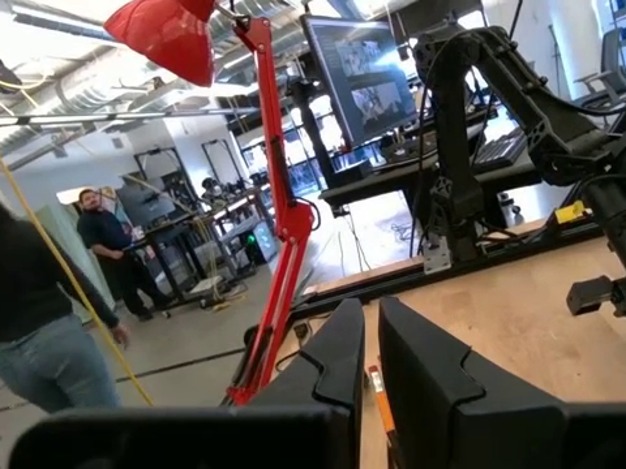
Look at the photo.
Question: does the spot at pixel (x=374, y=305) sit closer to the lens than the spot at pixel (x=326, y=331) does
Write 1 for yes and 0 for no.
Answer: 0

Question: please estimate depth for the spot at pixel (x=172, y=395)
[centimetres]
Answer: 273.3 centimetres

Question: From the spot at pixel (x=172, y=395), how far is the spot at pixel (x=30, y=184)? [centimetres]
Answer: 366.7 centimetres

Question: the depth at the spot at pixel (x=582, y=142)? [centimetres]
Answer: 43.1 centimetres

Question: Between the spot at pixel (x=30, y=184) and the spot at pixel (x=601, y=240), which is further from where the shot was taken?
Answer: the spot at pixel (x=30, y=184)

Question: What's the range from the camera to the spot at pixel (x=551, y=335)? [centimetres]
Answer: 49.3 centimetres

